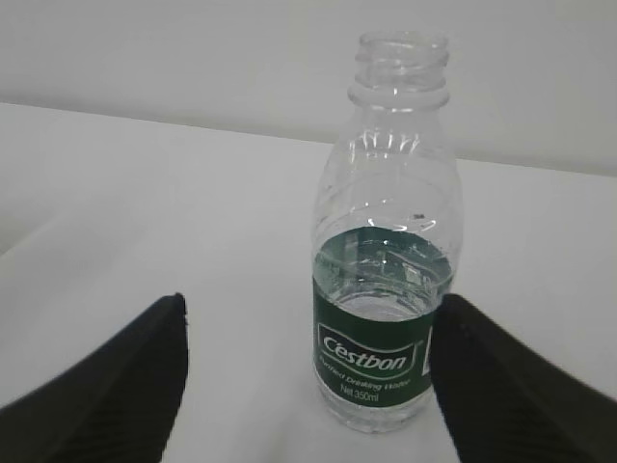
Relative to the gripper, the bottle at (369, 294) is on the right.
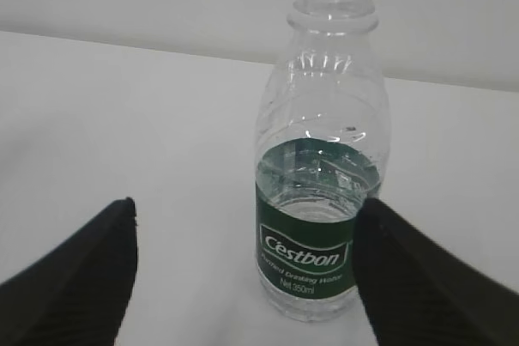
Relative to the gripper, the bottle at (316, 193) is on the right.
